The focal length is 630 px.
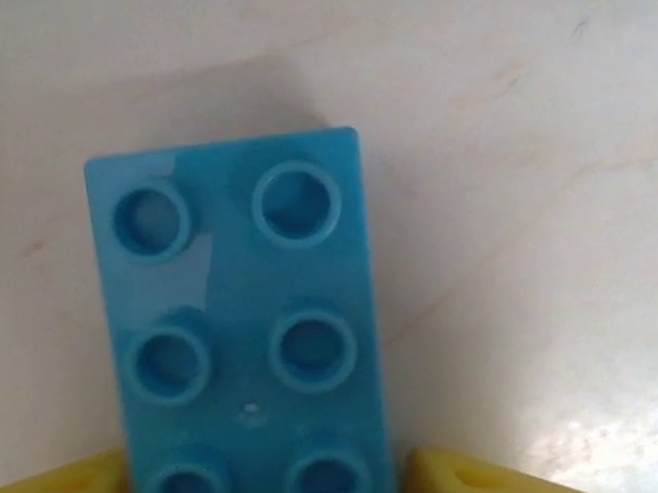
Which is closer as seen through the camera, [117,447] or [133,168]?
[133,168]

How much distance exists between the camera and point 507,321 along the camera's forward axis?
9.4cm

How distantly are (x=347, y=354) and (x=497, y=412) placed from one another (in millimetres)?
36

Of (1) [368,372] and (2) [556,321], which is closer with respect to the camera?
(1) [368,372]

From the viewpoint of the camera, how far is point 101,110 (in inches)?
3.41

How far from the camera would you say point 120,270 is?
2.79 inches

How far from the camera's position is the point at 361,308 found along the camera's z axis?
7.3 centimetres

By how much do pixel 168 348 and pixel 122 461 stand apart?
0.94 inches

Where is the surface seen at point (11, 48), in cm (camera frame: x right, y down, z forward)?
(-4.5, -2.8, 8.5)

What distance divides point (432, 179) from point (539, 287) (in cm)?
2.2

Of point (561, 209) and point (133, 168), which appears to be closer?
point (133, 168)

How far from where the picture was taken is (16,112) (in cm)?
8.6

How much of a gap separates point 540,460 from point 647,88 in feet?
0.182

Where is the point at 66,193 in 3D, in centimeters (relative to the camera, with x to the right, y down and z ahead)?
(-3.8, -0.8, 8.8)

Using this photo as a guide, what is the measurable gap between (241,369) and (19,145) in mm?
47

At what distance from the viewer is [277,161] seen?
70 mm

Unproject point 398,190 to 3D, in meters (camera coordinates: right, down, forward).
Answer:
(0.010, -0.008, 0.091)

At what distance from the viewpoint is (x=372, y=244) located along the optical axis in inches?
3.60

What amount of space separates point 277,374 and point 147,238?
2.1 cm

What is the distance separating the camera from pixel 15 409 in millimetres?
92

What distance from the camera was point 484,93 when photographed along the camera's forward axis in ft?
0.294
